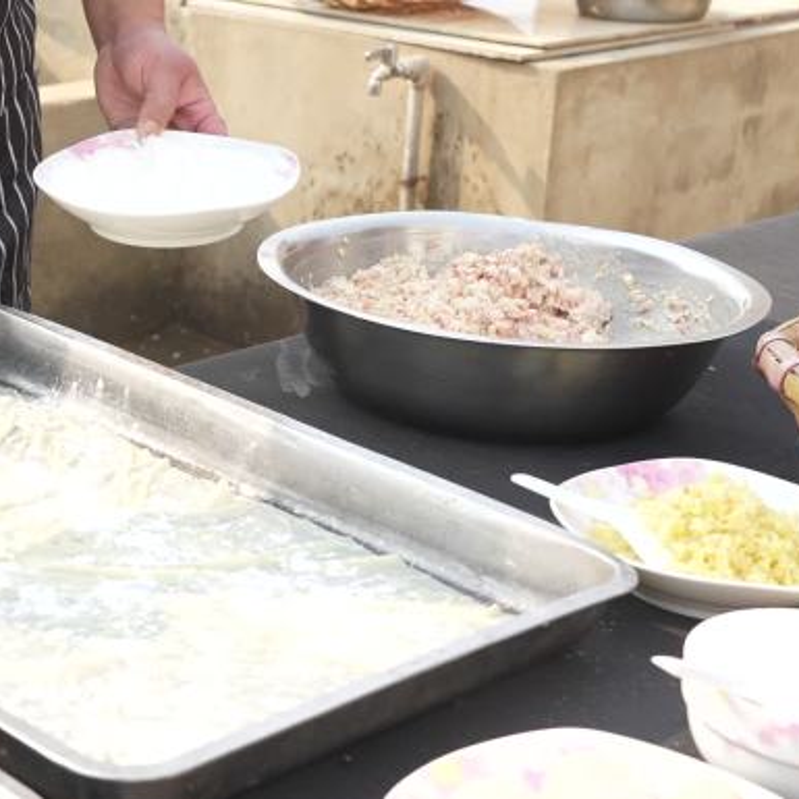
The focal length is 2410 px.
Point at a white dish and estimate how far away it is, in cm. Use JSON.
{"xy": [167, 185], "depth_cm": 188.8}
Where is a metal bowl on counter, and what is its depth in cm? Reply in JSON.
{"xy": [511, 366], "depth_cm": 162.6}
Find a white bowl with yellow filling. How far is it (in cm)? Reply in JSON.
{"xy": [710, 534], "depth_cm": 146.8}
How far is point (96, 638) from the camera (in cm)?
142.6
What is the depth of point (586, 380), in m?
1.629
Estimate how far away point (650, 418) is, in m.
1.690
